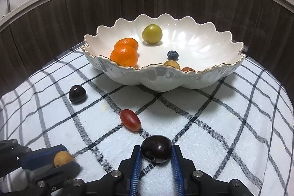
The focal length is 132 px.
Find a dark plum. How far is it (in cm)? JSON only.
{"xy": [156, 149], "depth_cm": 10.8}
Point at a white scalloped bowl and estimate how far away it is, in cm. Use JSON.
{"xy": [165, 79], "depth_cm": 12.4}
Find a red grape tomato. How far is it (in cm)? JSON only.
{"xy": [131, 120], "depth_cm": 14.0}
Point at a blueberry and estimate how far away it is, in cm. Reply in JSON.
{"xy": [172, 55], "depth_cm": 22.0}
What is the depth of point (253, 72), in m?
0.229
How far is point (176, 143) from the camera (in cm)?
13.5
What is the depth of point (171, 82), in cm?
13.0
